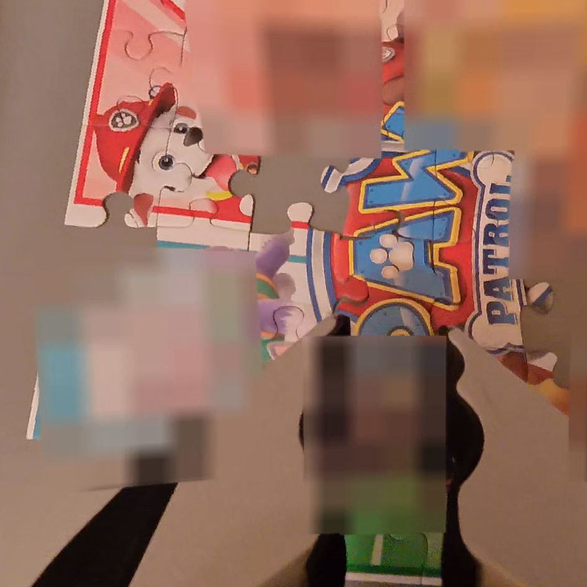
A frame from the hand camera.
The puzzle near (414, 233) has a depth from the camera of 18.0 cm.
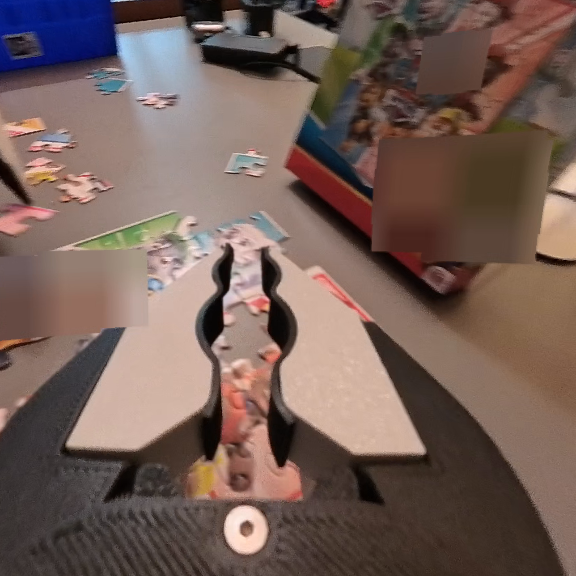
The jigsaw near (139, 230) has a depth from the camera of 28.2 cm.
